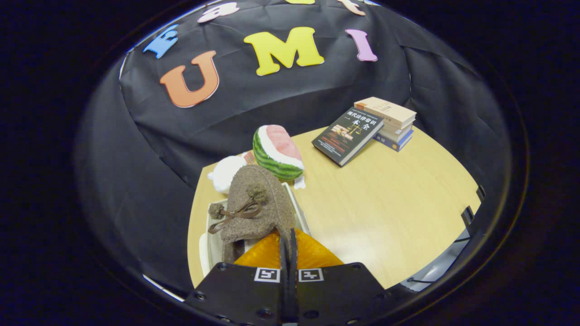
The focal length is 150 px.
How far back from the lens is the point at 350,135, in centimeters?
around 50.2 cm
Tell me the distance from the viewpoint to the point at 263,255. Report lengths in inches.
around 3.5 in
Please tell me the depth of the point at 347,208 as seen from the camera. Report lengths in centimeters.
around 37.8 cm
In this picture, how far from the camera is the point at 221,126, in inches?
around 25.9 in
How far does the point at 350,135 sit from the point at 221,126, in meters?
around 0.612 m
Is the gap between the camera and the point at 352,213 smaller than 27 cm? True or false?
false
